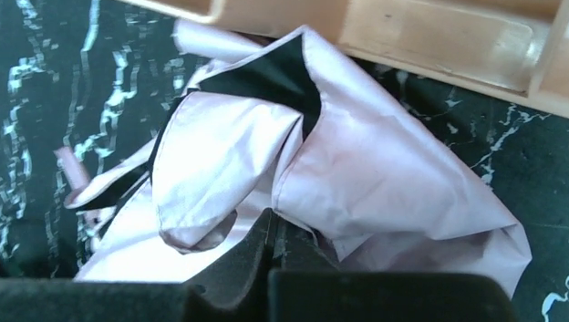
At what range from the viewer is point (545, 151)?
146mm

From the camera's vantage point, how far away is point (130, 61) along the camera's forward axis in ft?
0.878

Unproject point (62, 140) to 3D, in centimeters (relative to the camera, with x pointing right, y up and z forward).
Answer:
(-18.2, 1.7, 33.0)

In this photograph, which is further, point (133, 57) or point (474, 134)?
point (133, 57)

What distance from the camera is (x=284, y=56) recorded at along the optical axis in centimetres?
13.2

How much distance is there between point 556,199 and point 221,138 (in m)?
0.127

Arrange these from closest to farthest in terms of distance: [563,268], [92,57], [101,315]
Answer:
1. [101,315]
2. [563,268]
3. [92,57]

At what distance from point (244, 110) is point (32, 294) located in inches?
3.51

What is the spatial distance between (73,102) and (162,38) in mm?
114

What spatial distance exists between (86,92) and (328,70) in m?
0.241

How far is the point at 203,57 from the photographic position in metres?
0.232

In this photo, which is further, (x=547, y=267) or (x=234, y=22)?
(x=547, y=267)

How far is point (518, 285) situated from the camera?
0.516ft

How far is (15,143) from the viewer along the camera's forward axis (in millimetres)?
375

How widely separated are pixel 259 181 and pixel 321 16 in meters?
0.074

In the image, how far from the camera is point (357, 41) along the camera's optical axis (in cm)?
16.6

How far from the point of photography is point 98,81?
0.291 meters

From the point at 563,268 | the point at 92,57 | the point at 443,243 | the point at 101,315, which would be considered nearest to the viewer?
the point at 101,315

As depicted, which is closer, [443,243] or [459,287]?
[459,287]

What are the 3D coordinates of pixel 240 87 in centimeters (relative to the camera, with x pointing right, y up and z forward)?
(-1.5, 2.5, 13.7)

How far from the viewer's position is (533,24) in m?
0.132

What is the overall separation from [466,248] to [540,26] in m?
0.081

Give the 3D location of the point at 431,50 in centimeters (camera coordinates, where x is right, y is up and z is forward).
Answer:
(5.7, 4.3, 15.1)
